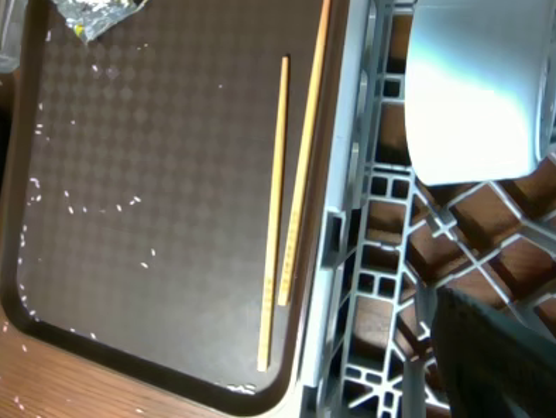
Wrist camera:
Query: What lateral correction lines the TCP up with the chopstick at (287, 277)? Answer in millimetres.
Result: 50 millimetres to the right
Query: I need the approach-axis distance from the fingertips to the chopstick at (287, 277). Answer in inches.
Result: About 8.1 inches
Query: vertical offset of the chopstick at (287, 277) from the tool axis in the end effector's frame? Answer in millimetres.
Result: 151 millimetres down
